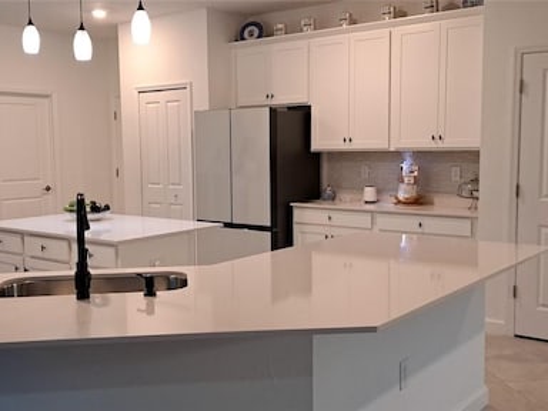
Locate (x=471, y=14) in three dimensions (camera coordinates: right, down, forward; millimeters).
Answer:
(1351, -1306, 4558)

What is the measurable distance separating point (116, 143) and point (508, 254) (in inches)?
219

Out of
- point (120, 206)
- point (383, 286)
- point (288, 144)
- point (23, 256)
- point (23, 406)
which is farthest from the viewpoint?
point (120, 206)

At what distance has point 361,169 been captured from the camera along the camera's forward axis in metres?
5.54

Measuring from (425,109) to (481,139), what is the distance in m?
0.56

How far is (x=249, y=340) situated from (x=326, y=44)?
370cm

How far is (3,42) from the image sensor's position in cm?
634

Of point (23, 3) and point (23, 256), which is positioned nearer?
point (23, 256)

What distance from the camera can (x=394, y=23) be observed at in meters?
4.90

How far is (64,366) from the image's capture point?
188 centimetres

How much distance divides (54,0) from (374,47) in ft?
8.73

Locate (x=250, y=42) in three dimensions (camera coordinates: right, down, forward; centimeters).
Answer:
(-21, -143, 572)

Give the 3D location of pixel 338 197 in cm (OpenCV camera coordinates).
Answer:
(55, -7, 564)

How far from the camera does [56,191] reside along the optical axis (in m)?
6.98

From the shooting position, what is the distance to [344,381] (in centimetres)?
222

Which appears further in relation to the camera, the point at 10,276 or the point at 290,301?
the point at 10,276

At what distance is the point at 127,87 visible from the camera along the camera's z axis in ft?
20.9

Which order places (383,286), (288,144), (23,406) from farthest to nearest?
(288,144) > (383,286) > (23,406)

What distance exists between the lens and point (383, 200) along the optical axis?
537 centimetres

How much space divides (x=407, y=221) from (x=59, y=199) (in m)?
4.01

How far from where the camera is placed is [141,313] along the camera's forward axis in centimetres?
189

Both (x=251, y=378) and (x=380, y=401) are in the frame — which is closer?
(x=251, y=378)

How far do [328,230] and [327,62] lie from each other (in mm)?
1348
